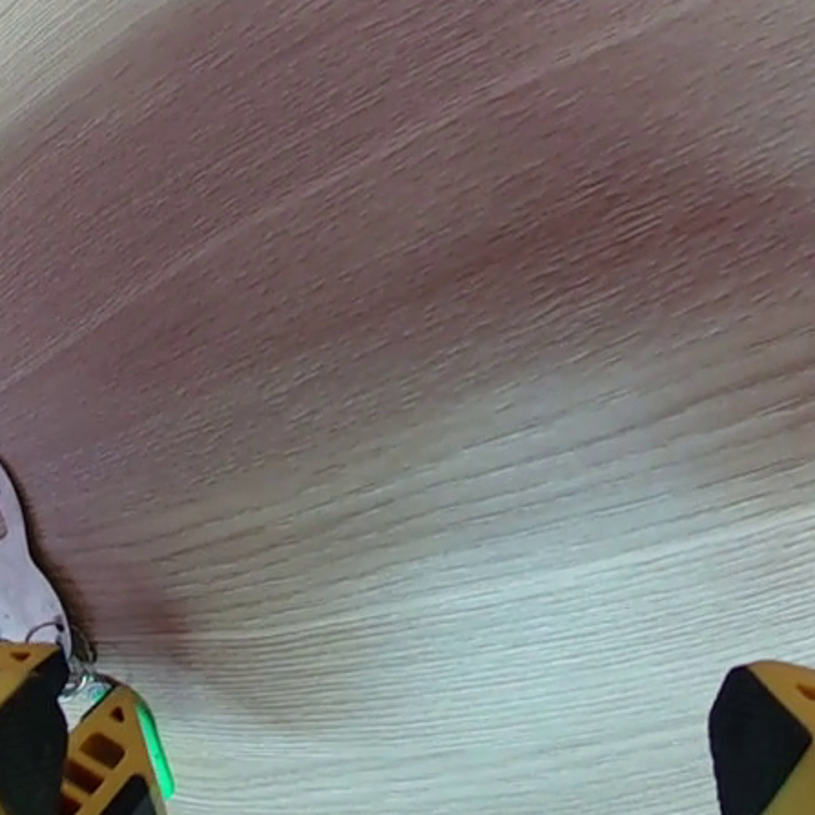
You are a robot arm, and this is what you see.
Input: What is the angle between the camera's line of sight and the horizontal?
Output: 63 deg
